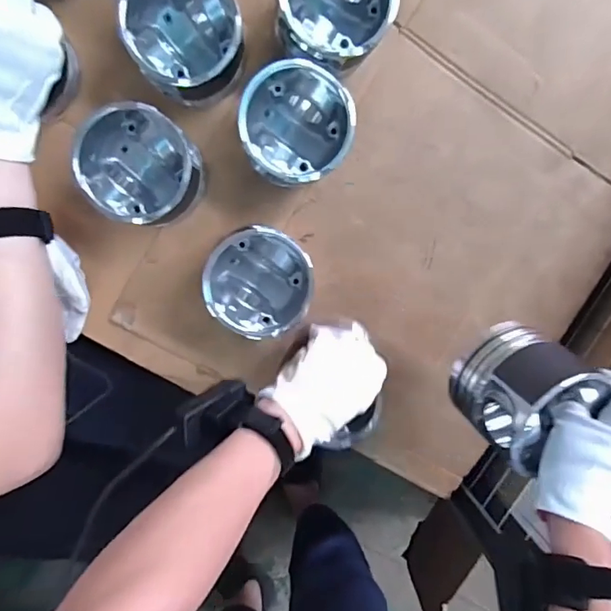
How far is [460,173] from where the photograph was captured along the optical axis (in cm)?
61.1

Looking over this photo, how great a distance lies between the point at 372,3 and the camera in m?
0.508

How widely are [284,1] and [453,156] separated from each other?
0.262 metres

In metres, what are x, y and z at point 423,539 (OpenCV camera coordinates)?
(0.188, 0.372, 0.797)

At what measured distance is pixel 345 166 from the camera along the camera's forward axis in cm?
58.3

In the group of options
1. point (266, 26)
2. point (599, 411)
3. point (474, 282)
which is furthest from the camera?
point (474, 282)

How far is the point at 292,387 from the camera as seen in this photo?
0.450m

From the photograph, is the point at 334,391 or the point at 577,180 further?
the point at 577,180

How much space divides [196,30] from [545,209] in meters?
0.456

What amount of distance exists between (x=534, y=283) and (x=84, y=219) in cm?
55.9

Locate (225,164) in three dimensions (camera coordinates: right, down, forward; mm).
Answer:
(-93, -164, 586)

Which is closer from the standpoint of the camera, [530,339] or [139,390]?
[530,339]

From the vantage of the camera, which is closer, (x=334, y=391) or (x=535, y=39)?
(x=334, y=391)

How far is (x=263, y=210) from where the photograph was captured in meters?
0.600

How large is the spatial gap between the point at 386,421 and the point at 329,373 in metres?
0.237

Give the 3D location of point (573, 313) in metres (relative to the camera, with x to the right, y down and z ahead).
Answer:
(0.350, 0.010, 0.654)

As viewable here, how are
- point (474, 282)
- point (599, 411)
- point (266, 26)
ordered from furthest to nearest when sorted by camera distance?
point (474, 282) > point (266, 26) > point (599, 411)

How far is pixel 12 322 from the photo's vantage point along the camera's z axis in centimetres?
37.1

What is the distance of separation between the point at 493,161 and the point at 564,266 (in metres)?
0.165

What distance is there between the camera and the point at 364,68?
57.6 cm

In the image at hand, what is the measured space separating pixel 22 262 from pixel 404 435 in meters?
0.493

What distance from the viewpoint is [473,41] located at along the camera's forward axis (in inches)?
23.42

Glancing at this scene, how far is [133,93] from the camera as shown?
58.7 centimetres
